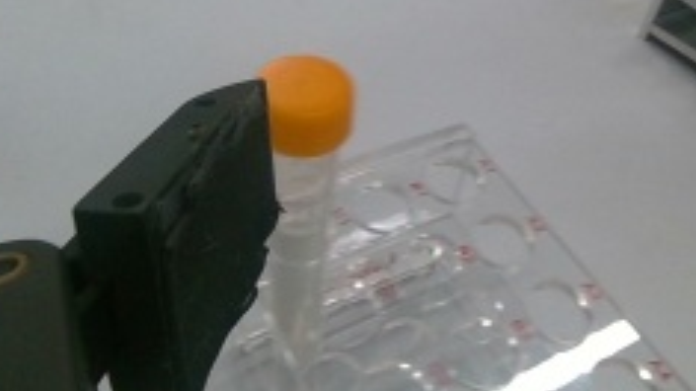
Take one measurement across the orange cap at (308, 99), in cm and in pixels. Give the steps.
Real size ≈ 2.1 cm
Opposite edges: (308, 57), (308, 155)
Size in the image = 155 - 57 = 98 px
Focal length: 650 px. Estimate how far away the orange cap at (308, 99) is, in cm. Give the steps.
Distance from the camera = focal length · real size / size in the image = 650 · 2.1 / 98 = 13.9 cm
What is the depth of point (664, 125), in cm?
34.2
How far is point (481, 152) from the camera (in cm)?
19.8
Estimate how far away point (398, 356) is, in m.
0.15
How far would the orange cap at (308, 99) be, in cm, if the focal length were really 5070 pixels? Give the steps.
Distance from the camera = focal length · real size / size in the image = 5070 · 2.1 / 98 = 108.6 cm
